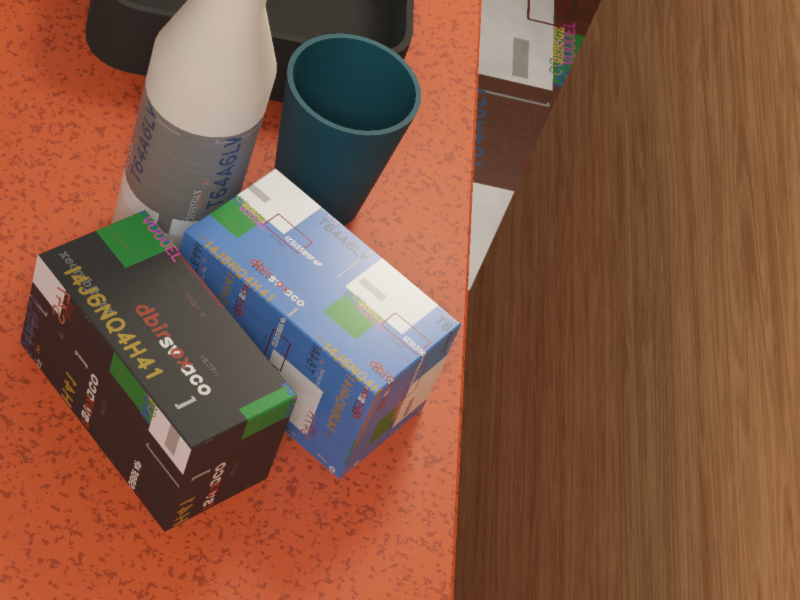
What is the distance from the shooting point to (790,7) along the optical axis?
1066 millimetres

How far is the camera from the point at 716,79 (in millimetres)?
1167

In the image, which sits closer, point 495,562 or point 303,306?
point 303,306

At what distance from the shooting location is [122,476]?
102.0cm

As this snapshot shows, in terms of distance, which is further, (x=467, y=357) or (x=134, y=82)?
(x=467, y=357)

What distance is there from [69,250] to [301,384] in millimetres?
129

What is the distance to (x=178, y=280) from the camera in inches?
39.81

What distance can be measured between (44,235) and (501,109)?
1104mm

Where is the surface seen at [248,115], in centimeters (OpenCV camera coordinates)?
(-7.2, -8.8, 101.3)

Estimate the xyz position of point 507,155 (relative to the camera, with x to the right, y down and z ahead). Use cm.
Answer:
(10.7, -14.4, 211.5)

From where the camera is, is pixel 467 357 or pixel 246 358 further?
pixel 467 357

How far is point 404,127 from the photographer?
1.092m

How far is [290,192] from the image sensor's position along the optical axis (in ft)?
3.483

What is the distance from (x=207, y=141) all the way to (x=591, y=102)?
0.489 meters

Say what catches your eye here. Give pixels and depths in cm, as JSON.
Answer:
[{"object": "box", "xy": [323, 317], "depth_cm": 101.7}]

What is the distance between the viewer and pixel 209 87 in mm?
992

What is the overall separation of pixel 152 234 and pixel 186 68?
0.086 meters

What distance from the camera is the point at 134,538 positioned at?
1.001 m
